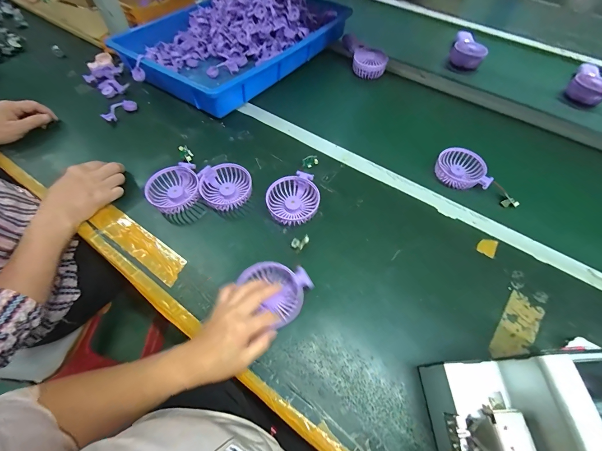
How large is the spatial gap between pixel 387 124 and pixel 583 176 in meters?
0.48

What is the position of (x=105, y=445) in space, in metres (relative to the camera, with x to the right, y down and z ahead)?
(-0.167, 0.188, 0.233)

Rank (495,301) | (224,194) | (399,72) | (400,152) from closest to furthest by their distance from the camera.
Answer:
(495,301), (224,194), (399,72), (400,152)

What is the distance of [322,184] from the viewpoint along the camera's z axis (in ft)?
1.69

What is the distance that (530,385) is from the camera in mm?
270

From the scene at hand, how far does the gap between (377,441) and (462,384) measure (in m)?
0.12

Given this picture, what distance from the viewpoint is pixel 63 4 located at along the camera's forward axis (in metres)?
0.82

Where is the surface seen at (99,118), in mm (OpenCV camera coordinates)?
(-451, -239, 612)

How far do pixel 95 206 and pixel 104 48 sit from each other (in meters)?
0.51

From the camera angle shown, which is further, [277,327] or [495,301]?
[495,301]

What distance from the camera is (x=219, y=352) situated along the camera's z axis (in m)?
0.32

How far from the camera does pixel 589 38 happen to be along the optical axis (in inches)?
37.32

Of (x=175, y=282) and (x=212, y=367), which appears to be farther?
(x=175, y=282)

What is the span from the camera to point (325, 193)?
50.2 centimetres

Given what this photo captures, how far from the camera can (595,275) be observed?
0.43 m

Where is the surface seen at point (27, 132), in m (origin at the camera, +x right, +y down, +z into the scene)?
(-0.563, -0.191, 0.564)

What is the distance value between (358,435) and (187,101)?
68.8cm

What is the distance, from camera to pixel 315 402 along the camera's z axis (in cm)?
34.3

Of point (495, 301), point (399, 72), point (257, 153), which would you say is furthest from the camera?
point (399, 72)

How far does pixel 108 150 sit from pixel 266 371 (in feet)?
1.86

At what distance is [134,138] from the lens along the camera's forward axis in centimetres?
61.0

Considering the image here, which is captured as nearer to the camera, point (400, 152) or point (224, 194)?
point (224, 194)

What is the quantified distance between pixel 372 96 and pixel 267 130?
0.42m
